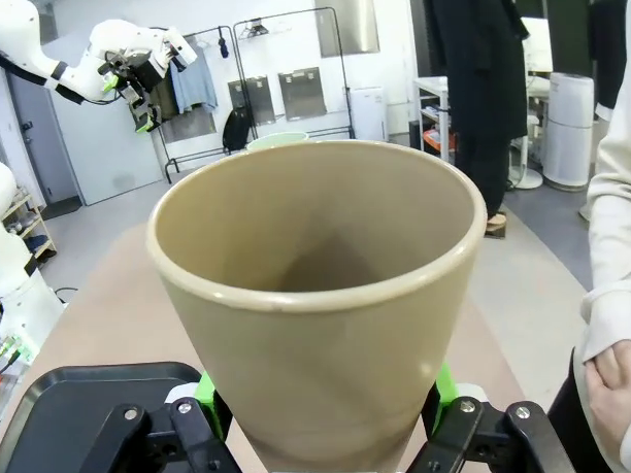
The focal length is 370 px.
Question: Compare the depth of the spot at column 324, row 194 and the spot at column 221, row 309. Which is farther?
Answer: The spot at column 324, row 194

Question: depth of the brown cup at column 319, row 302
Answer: 0.057 m

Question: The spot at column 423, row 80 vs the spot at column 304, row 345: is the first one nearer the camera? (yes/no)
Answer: No

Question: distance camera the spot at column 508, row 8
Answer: 1.408 m

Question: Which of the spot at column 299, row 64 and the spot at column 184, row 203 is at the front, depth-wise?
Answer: The spot at column 184, row 203

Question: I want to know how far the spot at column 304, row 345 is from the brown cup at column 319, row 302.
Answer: 0.010 m

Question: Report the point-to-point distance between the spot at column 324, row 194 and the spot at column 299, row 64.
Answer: 3.753 m

